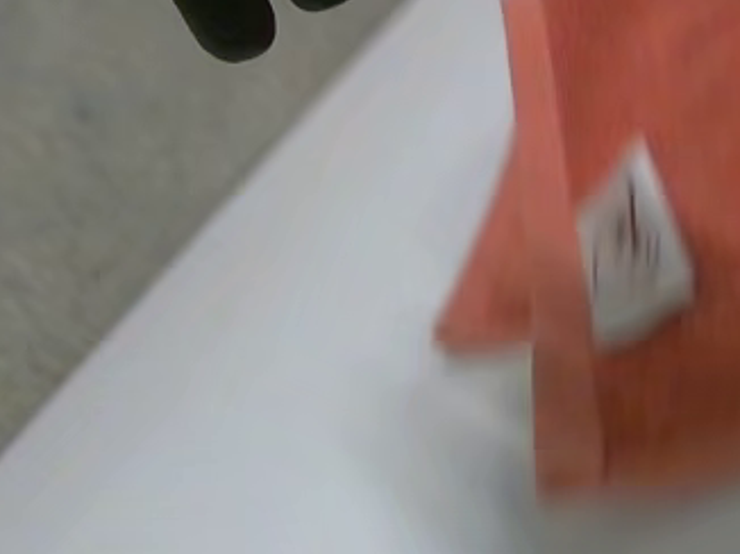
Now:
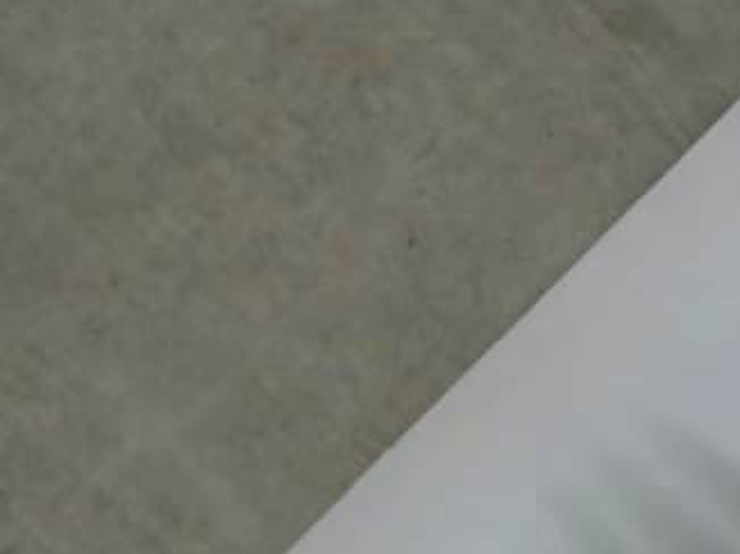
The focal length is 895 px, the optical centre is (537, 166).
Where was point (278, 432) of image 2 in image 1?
out of view
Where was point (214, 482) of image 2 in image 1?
out of view
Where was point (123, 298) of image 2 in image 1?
out of view
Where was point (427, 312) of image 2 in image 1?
[112, 199]
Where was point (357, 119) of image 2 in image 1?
out of view
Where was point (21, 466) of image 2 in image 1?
out of view
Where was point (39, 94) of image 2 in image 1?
out of view
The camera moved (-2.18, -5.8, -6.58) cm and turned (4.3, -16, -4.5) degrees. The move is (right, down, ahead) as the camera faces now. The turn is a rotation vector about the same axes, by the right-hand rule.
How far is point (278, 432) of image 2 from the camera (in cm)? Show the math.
Same point in image 1: out of view, so can't triangulate
Estimated depth ~ 62.7 cm
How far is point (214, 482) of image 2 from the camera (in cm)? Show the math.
Same point in image 1: out of view, so can't triangulate
Estimated depth ~ 61.6 cm
